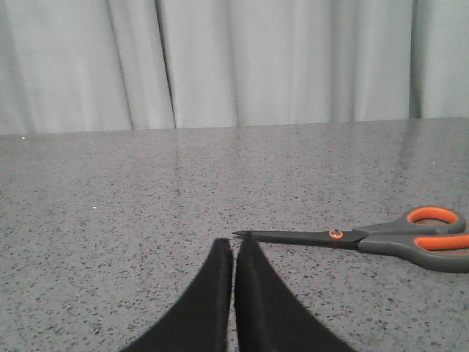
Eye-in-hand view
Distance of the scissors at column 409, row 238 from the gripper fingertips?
Estimated at 20.5 centimetres.
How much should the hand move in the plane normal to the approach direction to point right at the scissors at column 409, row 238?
Shift 13.3 centimetres right and 7.8 centimetres down.
